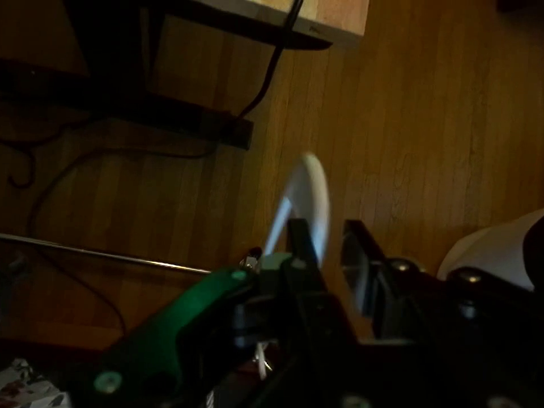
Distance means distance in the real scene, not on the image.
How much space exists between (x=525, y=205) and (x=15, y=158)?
1545mm

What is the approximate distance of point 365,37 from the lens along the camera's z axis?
4.336 feet

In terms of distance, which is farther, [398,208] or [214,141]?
[398,208]

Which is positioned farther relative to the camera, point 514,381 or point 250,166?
point 250,166

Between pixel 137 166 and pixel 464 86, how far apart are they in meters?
1.087

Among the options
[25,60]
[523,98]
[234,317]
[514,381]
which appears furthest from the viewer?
[523,98]

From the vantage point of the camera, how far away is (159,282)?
1061 millimetres

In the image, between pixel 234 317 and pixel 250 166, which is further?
pixel 250 166

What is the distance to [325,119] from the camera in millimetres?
1254

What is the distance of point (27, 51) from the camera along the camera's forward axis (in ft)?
3.338

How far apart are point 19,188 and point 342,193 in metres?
0.866

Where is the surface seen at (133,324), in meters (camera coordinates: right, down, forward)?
(-0.351, 0.305, 1.035)

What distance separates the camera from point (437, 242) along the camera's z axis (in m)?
1.330

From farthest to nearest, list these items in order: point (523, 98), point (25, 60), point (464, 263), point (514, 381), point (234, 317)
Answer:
point (523, 98), point (464, 263), point (25, 60), point (234, 317), point (514, 381)

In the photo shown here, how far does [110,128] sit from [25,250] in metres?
0.364

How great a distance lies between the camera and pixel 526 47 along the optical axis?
1499 mm

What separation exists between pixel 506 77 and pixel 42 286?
1.570m

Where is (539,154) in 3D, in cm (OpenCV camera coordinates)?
(91.0, -16.7, 147.1)

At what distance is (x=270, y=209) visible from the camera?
1.171 meters

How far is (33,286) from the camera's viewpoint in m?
0.977

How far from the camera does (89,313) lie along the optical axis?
100.8 cm

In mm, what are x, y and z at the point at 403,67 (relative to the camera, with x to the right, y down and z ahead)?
(416, -437, 1352)

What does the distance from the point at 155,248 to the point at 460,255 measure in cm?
88.6
